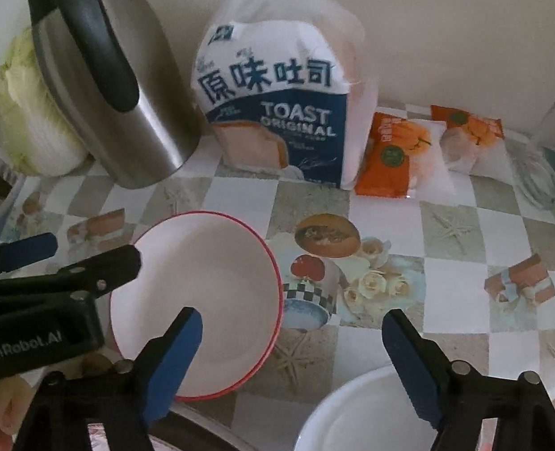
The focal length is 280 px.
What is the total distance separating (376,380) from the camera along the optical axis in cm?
12.5

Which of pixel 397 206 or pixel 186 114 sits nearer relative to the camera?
pixel 397 206

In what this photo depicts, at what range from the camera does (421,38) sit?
0.214 meters

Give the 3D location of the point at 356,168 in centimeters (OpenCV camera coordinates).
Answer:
(6.6, -4.9, 22.1)

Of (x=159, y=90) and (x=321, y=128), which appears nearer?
(x=321, y=128)

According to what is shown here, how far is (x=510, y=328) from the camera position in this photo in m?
0.160

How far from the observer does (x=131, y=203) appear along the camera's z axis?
26.5cm

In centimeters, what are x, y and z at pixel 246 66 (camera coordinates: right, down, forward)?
(-2.0, -10.0, 15.1)

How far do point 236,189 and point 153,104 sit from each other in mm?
114

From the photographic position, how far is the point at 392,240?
0.700ft

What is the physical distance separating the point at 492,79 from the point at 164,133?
37.9cm

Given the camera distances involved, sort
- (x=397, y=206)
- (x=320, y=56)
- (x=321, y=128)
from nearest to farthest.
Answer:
(x=320, y=56) < (x=321, y=128) < (x=397, y=206)

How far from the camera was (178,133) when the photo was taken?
0.852 ft

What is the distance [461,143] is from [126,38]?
1.034ft

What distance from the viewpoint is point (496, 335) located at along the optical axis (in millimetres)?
161

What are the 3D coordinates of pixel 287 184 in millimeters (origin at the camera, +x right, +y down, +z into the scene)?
(9, -37, 249)

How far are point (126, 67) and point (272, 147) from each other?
129 millimetres

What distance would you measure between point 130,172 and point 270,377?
23.7 centimetres

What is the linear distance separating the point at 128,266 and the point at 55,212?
0.895 feet

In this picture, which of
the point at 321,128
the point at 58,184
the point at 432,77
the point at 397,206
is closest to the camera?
the point at 321,128

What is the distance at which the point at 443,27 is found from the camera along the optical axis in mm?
193

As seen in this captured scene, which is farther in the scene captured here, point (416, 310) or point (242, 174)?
point (242, 174)

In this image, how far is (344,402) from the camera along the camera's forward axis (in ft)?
0.418
